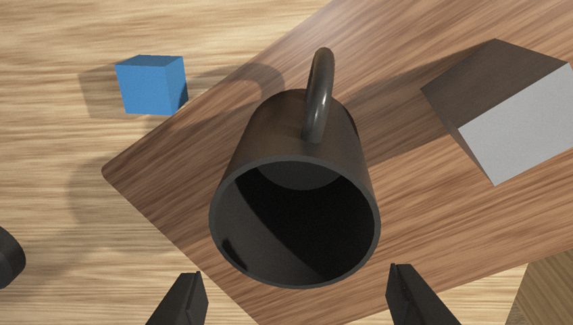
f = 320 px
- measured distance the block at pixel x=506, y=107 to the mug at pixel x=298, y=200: 14.4 cm
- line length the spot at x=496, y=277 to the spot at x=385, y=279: 9.8 cm
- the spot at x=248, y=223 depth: 20.3 cm
